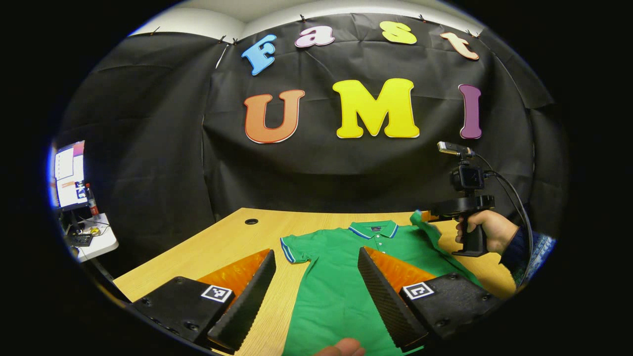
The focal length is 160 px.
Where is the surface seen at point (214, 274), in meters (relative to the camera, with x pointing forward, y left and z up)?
(0.076, 0.072, -0.076)

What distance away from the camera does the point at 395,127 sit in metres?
0.529

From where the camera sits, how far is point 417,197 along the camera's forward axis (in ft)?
1.862

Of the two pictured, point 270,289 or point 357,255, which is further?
point 357,255

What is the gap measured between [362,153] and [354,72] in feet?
1.338

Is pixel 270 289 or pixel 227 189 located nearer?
pixel 270 289

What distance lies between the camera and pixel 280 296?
0.229 metres

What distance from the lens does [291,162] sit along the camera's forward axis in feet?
2.184

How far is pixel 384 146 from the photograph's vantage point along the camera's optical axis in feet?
1.854

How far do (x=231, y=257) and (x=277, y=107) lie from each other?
0.686 meters

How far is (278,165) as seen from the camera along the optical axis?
2.222 feet

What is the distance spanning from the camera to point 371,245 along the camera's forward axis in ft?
1.263

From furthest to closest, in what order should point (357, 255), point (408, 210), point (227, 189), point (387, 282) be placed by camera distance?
point (227, 189), point (408, 210), point (357, 255), point (387, 282)

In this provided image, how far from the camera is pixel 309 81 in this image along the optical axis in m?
0.591

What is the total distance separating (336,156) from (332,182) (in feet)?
0.395

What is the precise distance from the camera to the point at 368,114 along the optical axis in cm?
55.6

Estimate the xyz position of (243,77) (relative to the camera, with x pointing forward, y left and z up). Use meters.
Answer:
(0.617, 0.386, 0.626)

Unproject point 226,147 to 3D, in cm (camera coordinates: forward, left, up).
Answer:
(69.9, 45.2, 18.9)

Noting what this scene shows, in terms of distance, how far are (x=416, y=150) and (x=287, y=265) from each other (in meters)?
0.617

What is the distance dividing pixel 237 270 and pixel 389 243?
412 mm

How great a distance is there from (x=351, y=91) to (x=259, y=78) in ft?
1.553

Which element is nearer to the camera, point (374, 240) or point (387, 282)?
point (387, 282)

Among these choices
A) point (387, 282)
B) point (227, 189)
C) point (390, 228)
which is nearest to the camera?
point (387, 282)
